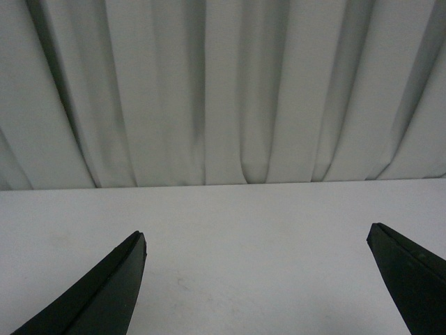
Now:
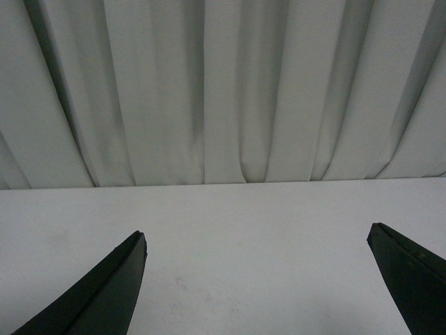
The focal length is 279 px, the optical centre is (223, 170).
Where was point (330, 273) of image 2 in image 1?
[331, 274]
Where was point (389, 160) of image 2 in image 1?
[389, 162]
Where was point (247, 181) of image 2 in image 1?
[247, 182]
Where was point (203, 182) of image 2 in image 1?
[204, 183]
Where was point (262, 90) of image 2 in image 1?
[263, 91]
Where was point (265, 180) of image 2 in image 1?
[266, 181]
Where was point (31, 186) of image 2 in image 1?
[32, 187]
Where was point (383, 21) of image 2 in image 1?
[384, 23]
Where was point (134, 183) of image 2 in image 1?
[136, 184]
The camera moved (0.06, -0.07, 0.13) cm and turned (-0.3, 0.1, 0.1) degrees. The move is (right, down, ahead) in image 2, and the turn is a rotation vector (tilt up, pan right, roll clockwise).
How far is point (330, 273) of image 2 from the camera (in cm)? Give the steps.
Same point in image 1: (331, 274)
Lens distortion: small
Without the rotation = (331, 274) rotated by (0.3, -0.1, -0.1) degrees = (330, 272)
Parallax in y = 272 - 273 = -1 px, too small to triangulate
Depth ~ 40.0 cm
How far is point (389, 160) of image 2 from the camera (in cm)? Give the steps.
Same point in image 1: (389, 162)
Lens distortion: small
Without the rotation = (389, 162) rotated by (0.3, -0.1, -0.1) degrees = (388, 160)
Parallax in x = 388 - 389 = -1 px, too small to triangulate
Depth ~ 56.8 cm
